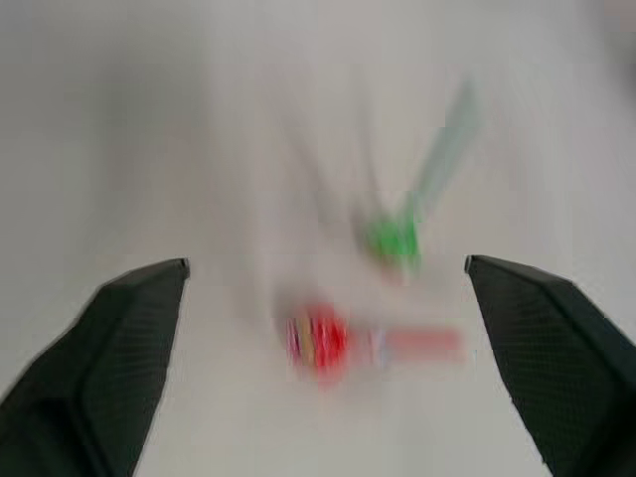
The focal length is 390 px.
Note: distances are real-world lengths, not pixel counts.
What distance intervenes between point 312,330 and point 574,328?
0.101 meters

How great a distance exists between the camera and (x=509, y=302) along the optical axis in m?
0.083

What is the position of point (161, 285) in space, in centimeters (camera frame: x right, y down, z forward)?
(-3.3, 1.0, 8.5)

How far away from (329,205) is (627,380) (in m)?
0.141

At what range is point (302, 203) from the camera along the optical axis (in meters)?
0.184

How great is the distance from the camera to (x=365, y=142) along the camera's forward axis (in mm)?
204

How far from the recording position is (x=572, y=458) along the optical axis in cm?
6.3

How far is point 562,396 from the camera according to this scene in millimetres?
66

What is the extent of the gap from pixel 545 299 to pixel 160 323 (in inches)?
3.00

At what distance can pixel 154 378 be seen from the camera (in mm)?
79

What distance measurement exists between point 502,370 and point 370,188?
4.79 inches

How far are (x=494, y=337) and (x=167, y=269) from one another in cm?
7.7

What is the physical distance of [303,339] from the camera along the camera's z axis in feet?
0.491

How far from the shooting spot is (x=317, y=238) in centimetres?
17.7

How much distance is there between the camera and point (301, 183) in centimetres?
18.8

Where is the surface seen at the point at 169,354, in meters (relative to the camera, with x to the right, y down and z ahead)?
(-0.033, 0.027, 0.089)

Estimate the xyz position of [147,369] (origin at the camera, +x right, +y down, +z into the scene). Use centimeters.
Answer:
(-3.2, 2.5, 7.5)

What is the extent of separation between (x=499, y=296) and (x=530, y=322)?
1.3cm
